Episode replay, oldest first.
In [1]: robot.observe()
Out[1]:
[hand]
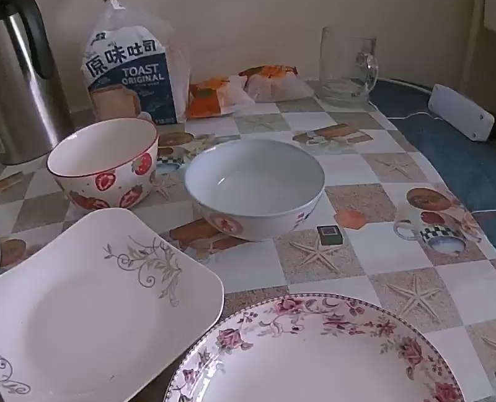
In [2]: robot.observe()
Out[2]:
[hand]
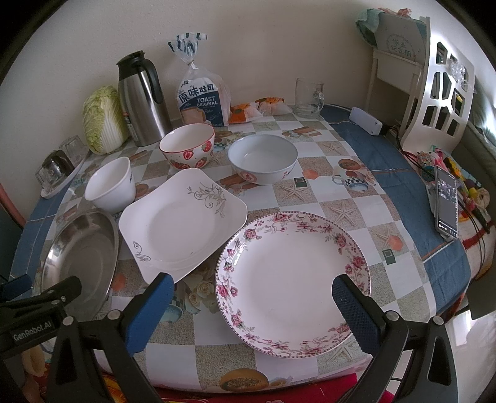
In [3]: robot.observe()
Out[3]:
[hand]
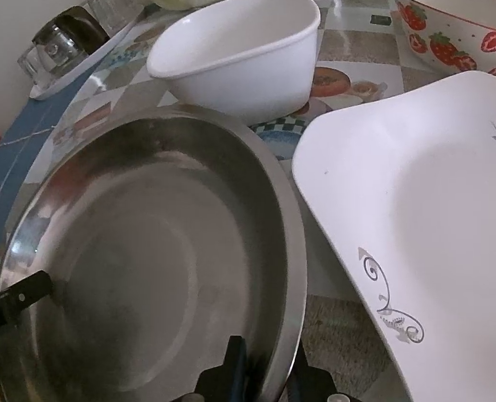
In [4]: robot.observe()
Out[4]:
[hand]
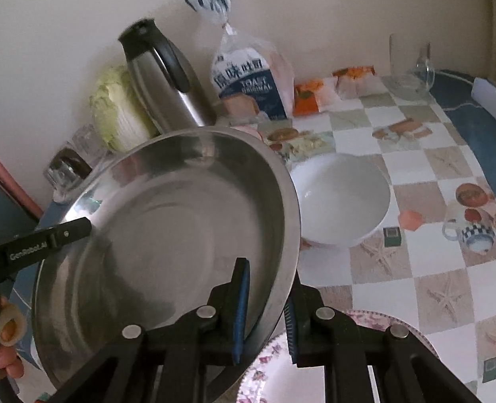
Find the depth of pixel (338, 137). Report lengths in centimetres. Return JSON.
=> {"answer_cm": 35.4}
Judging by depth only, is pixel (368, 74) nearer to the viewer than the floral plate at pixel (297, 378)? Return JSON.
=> {"answer": false}
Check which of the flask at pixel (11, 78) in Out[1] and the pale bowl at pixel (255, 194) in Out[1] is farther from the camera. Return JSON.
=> {"answer": "flask"}
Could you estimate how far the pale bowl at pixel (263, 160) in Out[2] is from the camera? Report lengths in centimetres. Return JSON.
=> {"answer_cm": 32.3}
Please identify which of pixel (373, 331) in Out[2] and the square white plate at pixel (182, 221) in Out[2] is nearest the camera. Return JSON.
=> {"answer": "pixel (373, 331) in Out[2]"}
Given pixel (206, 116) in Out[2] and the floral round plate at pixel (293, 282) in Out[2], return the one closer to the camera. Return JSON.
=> {"answer": "floral round plate at pixel (293, 282) in Out[2]"}
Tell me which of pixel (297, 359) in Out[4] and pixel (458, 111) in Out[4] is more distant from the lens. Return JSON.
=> {"answer": "pixel (458, 111) in Out[4]"}
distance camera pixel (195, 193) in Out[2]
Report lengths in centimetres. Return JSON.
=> {"answer_cm": 30.5}
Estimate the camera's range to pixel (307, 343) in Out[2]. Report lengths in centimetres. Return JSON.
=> {"answer_cm": 16.5}
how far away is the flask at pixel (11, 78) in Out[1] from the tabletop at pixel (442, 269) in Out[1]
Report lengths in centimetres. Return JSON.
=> {"answer_cm": 54.3}
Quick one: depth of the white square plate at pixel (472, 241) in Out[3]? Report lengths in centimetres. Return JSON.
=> {"answer_cm": 11.0}
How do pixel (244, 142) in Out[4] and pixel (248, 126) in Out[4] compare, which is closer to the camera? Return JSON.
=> {"answer": "pixel (244, 142) in Out[4]"}
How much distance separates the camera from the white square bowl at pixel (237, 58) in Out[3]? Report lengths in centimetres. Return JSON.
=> {"answer_cm": 13.6}
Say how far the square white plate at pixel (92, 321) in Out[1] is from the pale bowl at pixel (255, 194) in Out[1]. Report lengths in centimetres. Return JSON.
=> {"answer_cm": 17.2}
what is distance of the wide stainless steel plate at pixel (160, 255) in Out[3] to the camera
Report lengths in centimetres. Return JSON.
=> {"answer_cm": 16.1}
